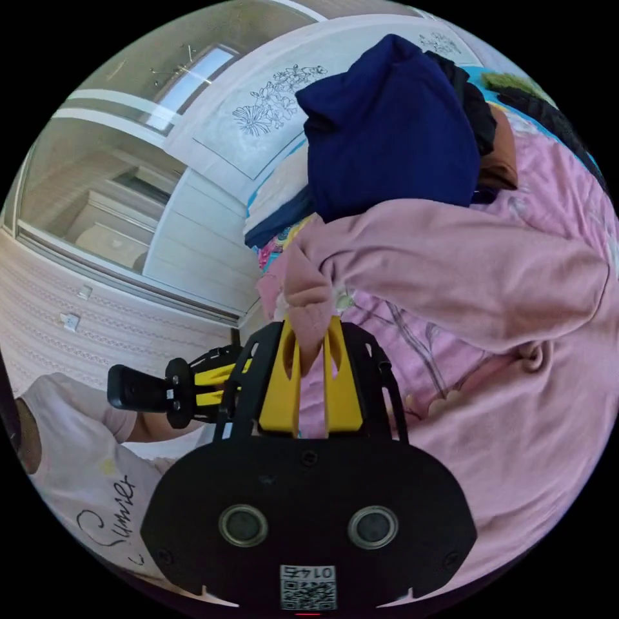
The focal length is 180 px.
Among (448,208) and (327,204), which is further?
(327,204)

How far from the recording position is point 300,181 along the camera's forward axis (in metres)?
0.349

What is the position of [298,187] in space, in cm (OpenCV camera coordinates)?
(-2.8, -29.2, 35.0)

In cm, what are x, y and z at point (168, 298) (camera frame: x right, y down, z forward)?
(-109.0, -13.1, 113.5)

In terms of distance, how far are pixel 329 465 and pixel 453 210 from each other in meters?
0.234

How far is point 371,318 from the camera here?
8.04 inches

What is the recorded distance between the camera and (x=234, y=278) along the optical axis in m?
1.245

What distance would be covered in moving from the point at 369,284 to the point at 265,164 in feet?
2.379

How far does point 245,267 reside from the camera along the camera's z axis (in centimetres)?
119.6

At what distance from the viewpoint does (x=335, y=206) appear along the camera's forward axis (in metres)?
0.227

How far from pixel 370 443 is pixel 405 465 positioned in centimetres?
1.4

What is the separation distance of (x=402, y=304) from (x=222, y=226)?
3.482ft

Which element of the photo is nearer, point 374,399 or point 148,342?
point 374,399

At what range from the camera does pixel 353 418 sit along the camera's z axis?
60 millimetres

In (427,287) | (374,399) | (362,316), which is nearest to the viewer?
(374,399)

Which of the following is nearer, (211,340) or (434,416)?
(434,416)

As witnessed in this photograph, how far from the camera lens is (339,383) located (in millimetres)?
73

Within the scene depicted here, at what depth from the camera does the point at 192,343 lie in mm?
1251

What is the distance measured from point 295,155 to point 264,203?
175 mm

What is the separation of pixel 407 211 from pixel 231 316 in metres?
1.699

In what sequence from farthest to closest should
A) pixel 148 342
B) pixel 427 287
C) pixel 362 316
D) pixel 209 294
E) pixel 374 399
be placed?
pixel 209 294
pixel 148 342
pixel 362 316
pixel 427 287
pixel 374 399

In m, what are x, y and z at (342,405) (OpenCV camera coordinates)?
(0.012, 0.035, 0.065)

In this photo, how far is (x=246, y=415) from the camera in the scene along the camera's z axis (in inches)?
2.36
